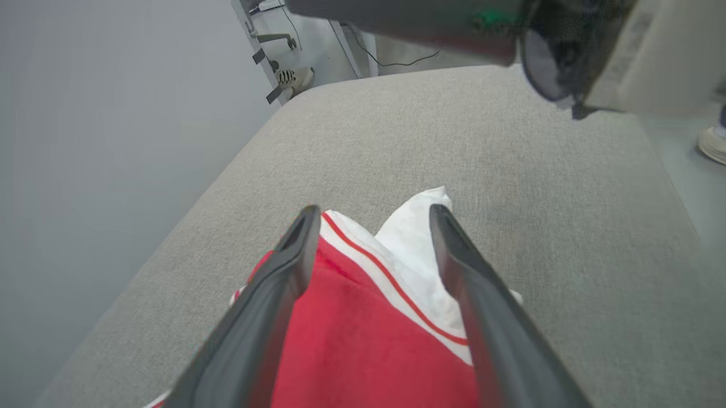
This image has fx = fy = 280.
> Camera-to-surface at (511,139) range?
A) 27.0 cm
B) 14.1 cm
A
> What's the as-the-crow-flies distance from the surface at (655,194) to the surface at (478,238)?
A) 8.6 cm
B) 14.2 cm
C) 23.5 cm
B
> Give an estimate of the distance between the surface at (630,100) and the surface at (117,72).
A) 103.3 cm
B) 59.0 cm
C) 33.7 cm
B
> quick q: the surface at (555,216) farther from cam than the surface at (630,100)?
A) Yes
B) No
A
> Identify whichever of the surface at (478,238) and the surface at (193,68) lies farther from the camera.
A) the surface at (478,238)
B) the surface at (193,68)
B
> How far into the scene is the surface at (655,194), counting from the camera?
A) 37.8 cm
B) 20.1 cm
B
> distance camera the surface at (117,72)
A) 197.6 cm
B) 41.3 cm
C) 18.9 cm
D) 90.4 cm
B
